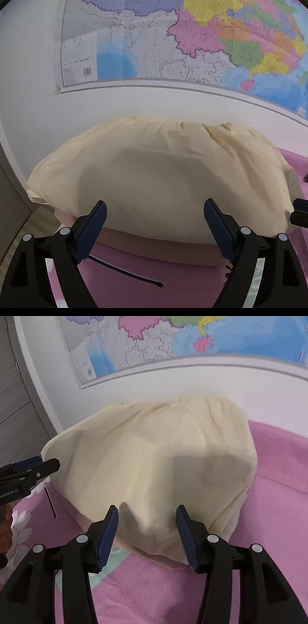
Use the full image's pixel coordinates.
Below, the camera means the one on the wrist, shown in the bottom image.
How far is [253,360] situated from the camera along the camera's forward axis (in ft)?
0.486

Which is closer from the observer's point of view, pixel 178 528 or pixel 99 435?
pixel 178 528

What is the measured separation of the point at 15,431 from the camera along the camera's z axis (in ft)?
2.605

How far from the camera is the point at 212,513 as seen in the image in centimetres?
10.8

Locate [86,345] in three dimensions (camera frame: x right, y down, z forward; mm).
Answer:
(-199, -380, 327)

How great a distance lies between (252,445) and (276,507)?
8.1 cm

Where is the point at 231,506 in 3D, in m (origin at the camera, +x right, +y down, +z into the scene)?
(0.061, 0.028, 0.108)

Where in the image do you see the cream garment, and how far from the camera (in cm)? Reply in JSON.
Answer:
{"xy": [149, 449], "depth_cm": 13.8}

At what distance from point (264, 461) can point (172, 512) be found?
7.90 inches

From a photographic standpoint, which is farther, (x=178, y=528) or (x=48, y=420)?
(x=48, y=420)

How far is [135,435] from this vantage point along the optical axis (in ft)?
0.499

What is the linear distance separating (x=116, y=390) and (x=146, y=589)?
45.4 cm

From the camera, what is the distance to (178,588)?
0.112 metres

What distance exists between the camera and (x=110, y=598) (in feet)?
0.377

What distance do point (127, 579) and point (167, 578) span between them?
0.041 meters

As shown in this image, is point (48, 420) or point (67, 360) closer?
point (67, 360)

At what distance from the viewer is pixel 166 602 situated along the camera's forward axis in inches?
4.09

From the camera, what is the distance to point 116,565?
0.474 feet
